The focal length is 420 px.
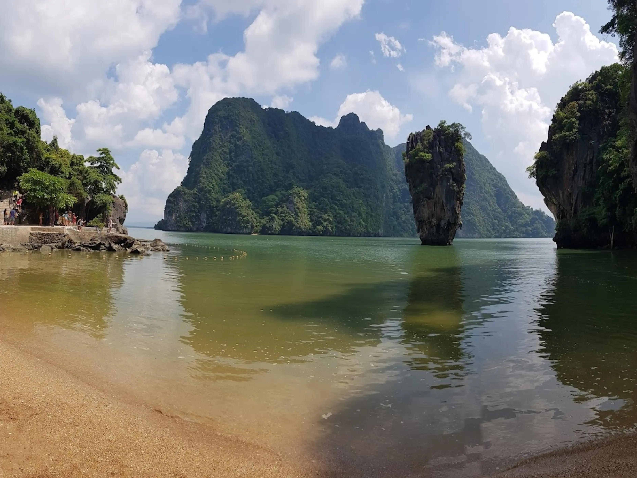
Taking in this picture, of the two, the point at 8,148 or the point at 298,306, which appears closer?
the point at 298,306

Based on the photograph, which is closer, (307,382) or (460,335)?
(307,382)

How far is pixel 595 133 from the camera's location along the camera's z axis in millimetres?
53629

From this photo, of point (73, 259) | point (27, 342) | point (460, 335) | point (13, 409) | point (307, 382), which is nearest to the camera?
point (13, 409)

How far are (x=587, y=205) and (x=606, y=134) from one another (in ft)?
29.5

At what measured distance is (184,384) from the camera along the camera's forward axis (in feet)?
21.1

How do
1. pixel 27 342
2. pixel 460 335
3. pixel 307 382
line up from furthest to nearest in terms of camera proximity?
pixel 460 335 → pixel 27 342 → pixel 307 382

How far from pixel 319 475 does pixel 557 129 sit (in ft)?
211

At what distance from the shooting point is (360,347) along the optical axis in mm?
8655

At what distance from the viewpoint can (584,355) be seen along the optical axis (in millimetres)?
8166

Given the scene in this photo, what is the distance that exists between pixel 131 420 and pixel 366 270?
2120 cm

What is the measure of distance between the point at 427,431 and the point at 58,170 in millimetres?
47239

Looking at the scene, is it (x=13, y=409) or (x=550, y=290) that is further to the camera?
(x=550, y=290)

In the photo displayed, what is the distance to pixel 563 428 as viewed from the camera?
5137 mm

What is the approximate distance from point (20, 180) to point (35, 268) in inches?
732

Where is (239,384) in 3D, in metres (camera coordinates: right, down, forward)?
(-1.23, 2.24, 6.51)

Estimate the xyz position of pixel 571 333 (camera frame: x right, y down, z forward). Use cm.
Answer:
(598, 222, 999)

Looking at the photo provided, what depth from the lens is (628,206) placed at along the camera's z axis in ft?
136

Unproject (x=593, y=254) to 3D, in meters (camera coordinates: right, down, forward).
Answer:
(26.61, 1.47, 41.03)

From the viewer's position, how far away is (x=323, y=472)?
4.16 m

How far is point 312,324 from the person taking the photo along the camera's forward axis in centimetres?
1061

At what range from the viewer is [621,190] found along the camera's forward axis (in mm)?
41993

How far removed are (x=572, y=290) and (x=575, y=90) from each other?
5136 centimetres
